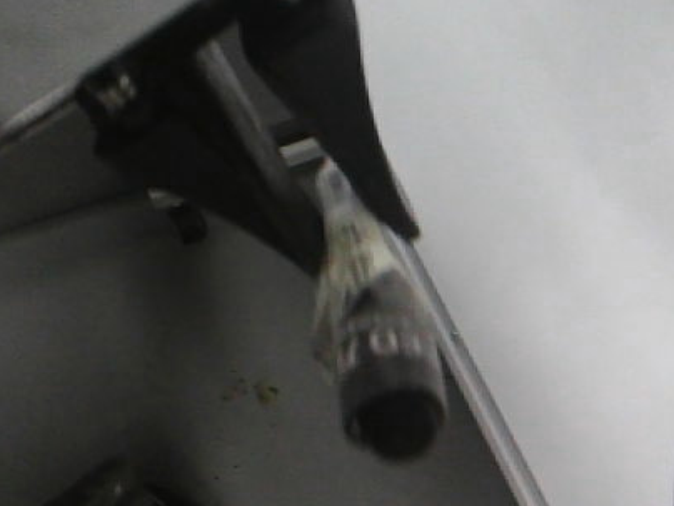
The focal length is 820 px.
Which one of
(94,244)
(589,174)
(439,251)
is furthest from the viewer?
(94,244)

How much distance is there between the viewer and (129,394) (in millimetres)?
1150

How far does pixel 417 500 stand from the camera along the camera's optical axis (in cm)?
106.3

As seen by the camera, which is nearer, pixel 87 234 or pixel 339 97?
pixel 339 97

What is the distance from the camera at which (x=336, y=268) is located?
0.632ft

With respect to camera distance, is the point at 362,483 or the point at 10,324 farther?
the point at 10,324

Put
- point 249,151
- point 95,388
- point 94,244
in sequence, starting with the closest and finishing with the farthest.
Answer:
1. point 249,151
2. point 95,388
3. point 94,244

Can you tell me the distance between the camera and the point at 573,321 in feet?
1.300

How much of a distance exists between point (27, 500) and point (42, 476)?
0.107ft

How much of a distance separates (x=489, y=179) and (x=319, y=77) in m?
0.278

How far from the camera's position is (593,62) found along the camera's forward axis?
0.387 meters

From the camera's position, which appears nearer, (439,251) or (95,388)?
(439,251)

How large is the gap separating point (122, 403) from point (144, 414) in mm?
35

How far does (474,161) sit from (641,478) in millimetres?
187

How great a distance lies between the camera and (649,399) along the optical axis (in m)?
0.362

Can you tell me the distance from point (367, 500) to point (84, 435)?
0.388m

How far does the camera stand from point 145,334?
119.3 cm

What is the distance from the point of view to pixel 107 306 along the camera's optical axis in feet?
3.990

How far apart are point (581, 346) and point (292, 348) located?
2.662 feet

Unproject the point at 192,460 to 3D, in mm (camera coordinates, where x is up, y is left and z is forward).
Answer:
(-275, 191, 1104)

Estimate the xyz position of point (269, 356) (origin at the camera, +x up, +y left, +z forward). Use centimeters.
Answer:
(-14.7, 9.5, 117.3)

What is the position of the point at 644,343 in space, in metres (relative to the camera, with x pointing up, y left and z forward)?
(-0.041, -0.140, 0.364)

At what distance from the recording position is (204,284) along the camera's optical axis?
1230 mm
